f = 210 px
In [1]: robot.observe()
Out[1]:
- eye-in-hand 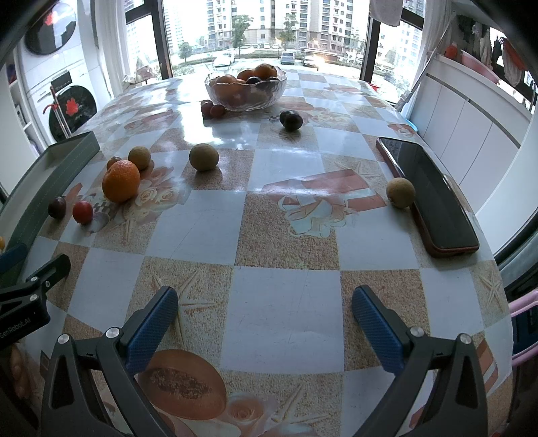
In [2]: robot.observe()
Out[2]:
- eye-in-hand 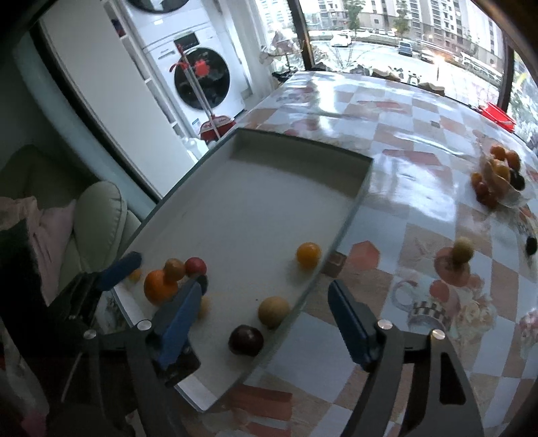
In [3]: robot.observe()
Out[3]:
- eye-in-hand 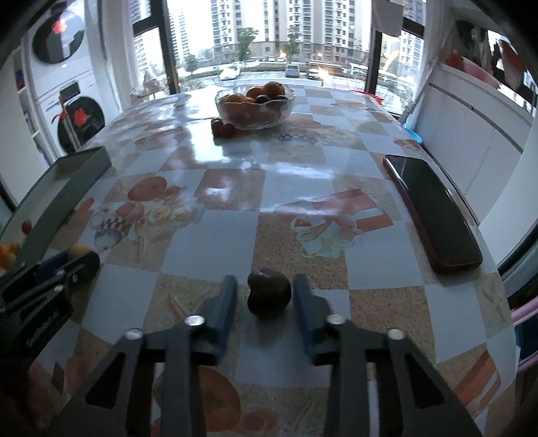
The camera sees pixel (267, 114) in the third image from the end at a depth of 25.1 cm.
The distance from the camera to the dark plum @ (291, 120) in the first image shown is 20.9 cm.
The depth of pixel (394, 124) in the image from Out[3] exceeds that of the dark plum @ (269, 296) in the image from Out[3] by 20.1 cm.
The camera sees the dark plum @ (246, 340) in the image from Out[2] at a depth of 14.5 cm.
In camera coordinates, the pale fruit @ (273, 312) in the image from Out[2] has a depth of 15.2 cm.
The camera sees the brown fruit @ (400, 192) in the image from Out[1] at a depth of 14.0 cm.
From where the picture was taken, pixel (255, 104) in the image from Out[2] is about 158.9 cm away.
